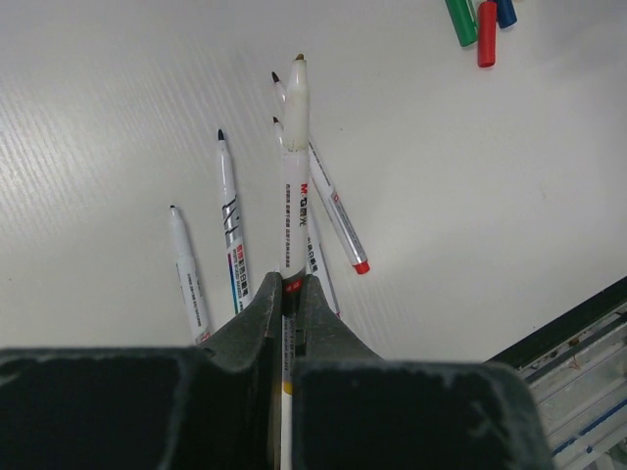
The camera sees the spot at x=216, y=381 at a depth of 4.1 cm.
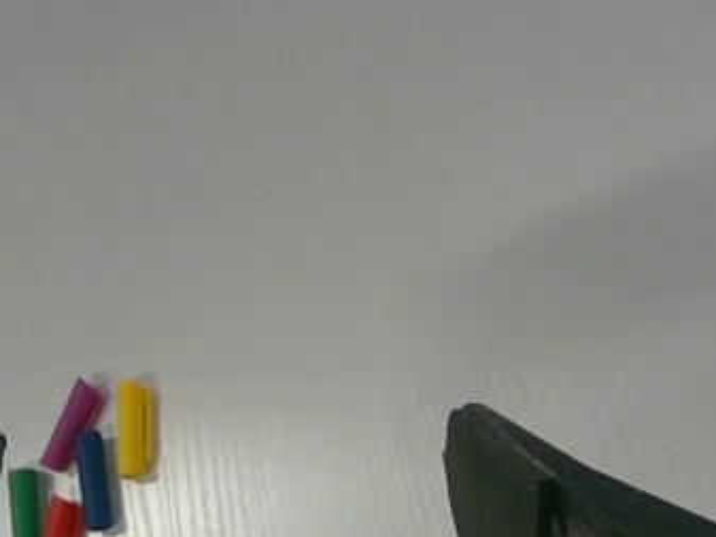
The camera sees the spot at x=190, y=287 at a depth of 37.0 cm.
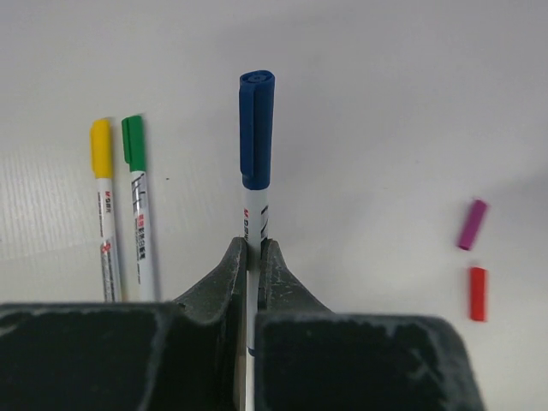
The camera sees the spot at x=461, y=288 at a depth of 26.8 cm.
